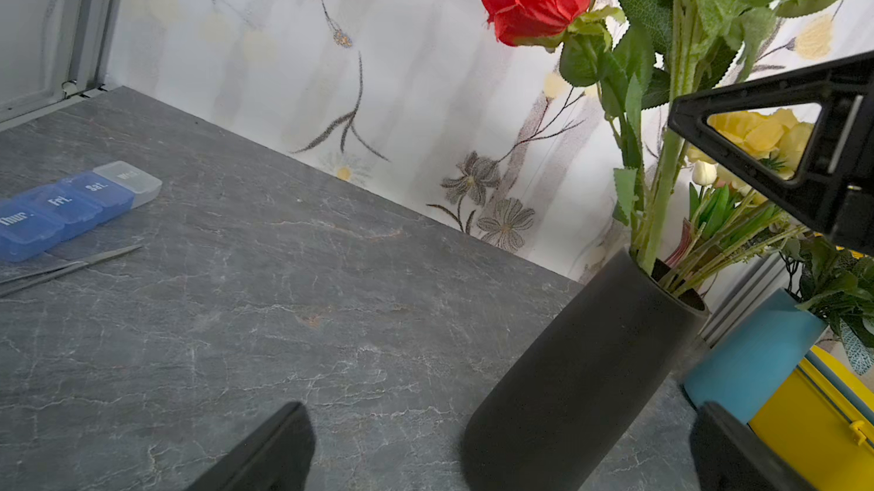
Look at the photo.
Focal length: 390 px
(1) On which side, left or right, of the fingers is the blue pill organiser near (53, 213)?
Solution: left
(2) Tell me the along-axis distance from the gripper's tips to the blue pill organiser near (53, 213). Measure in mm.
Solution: 176
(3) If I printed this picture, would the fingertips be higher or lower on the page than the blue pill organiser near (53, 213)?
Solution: lower
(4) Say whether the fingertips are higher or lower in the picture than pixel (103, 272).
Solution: lower
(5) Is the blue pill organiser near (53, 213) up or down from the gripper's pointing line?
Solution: down
